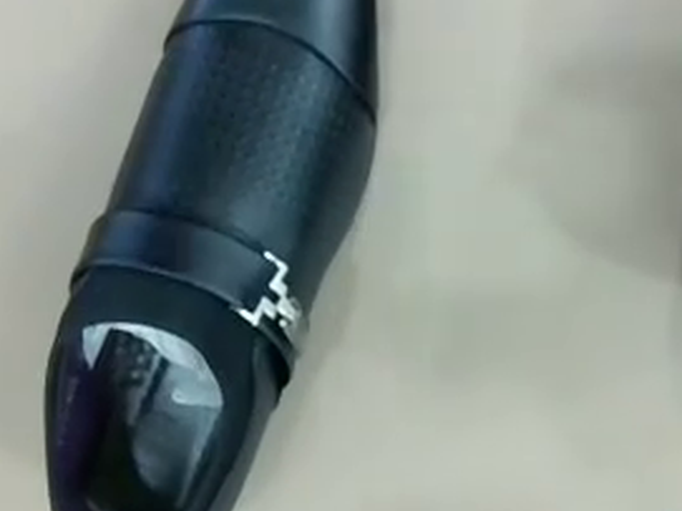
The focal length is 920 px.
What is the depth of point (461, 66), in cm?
35.7
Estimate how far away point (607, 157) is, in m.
0.363
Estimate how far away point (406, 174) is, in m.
0.367
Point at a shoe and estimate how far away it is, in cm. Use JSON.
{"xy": [220, 222], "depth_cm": 29.7}
